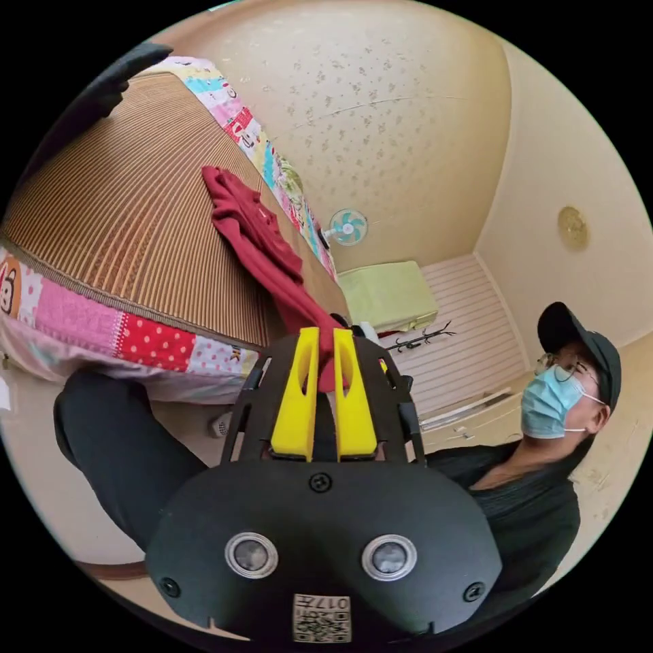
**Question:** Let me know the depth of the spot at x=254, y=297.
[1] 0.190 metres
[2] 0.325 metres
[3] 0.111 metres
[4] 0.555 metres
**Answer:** [4]

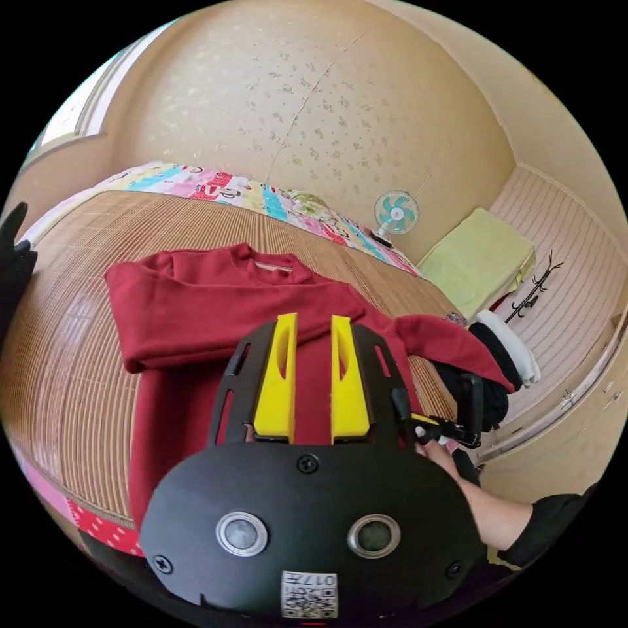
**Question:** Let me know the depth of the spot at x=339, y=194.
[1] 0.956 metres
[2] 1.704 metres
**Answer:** [2]

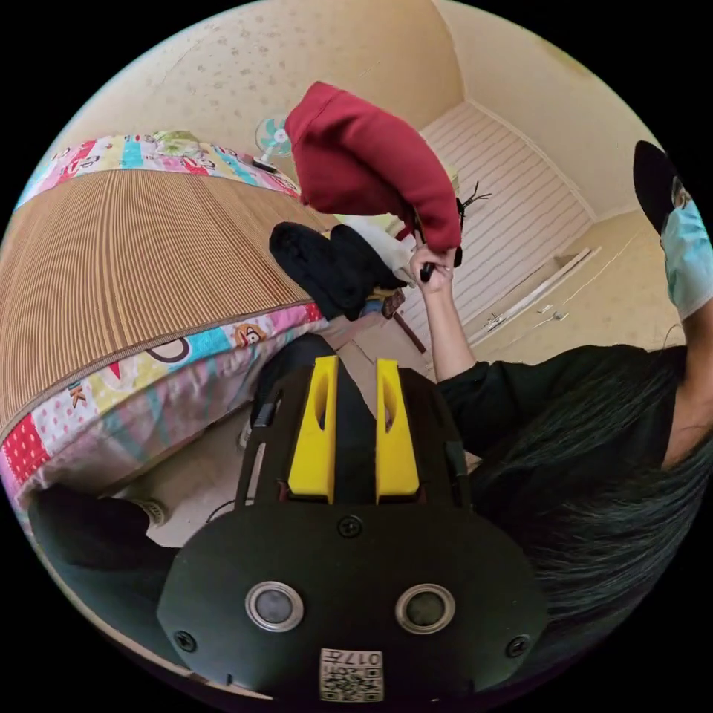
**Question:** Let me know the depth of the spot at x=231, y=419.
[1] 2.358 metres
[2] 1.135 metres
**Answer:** [2]

